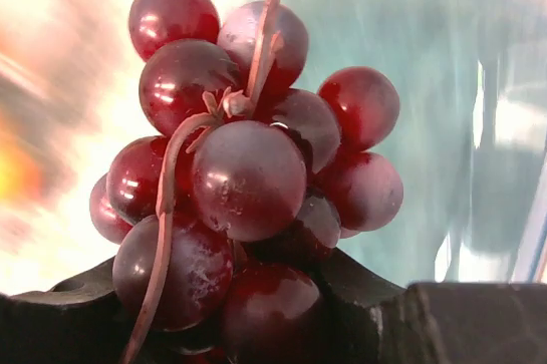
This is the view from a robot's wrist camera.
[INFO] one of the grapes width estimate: 2.2 cm.
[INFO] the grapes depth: 6.9 cm.
